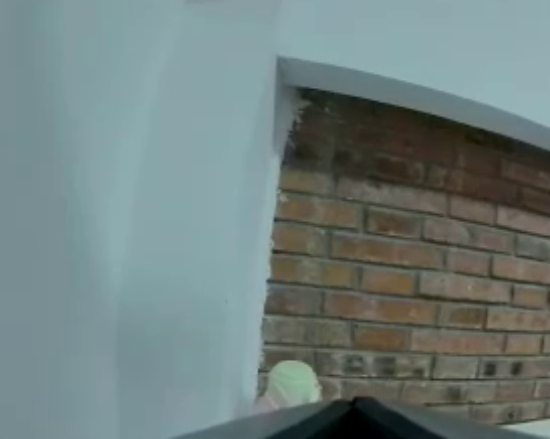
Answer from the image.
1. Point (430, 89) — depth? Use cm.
44.1
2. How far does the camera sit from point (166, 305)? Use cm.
38.3
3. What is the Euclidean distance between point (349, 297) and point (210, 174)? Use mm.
341
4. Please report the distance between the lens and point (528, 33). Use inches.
17.1
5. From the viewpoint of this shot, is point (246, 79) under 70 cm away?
Yes.
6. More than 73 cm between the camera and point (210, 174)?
No.
